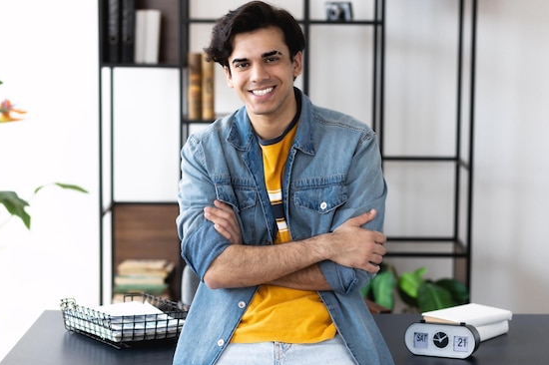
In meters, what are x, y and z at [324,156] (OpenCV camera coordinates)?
(0.13, -0.07, 2.41)

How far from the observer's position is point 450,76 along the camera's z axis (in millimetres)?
4540

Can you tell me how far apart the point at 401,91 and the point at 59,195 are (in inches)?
72.7

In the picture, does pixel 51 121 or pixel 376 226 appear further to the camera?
pixel 51 121

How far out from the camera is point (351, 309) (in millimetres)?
2317

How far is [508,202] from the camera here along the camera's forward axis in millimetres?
4612

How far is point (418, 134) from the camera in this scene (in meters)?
4.59

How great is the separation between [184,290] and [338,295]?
81 cm

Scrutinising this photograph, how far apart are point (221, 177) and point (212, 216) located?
4.5 inches

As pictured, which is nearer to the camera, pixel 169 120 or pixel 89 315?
pixel 89 315

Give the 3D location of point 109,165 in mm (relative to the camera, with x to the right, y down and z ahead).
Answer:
(-837, -88, 4649)

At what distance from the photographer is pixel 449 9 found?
450cm

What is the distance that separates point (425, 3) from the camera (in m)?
4.50

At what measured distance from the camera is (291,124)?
2.48 m

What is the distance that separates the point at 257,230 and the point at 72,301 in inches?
22.0

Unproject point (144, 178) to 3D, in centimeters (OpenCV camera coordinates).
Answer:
(-66, -2, 467)

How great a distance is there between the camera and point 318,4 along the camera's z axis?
4.53m

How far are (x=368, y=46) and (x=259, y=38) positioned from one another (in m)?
2.21

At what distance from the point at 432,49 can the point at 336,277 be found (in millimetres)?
2480

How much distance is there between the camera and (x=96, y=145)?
4.70 meters
